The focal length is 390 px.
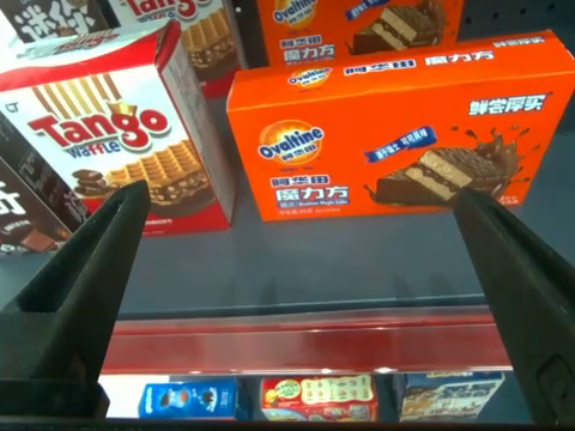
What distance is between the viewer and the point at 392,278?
0.24 m

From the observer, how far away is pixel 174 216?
0.27m

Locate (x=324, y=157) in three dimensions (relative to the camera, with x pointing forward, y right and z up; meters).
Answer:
(0.233, 0.022, 0.034)

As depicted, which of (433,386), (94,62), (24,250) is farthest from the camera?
(433,386)

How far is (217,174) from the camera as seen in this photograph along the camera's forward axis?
258 millimetres

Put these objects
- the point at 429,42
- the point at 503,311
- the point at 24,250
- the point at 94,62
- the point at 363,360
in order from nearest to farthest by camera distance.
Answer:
the point at 503,311 < the point at 94,62 < the point at 363,360 < the point at 24,250 < the point at 429,42

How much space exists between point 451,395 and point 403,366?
289 mm

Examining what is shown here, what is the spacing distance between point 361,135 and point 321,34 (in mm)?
184

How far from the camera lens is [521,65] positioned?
192 mm

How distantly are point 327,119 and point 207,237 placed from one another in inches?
4.95

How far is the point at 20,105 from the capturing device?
199mm

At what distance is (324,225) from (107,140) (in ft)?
0.48

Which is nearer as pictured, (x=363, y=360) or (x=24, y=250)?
(x=363, y=360)

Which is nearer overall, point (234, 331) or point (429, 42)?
point (234, 331)

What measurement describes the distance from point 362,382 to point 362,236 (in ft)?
1.08

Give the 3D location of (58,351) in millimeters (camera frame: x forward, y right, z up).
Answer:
(73, -44, -26)

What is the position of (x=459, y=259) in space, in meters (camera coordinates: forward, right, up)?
(0.243, 0.105, -0.027)

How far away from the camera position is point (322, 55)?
0.37 m

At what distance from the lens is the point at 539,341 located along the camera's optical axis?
8.7 cm

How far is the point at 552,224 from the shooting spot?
249 millimetres

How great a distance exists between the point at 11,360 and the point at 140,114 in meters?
0.16

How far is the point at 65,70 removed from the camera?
18.9 centimetres

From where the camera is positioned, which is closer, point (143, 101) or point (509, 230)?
point (509, 230)
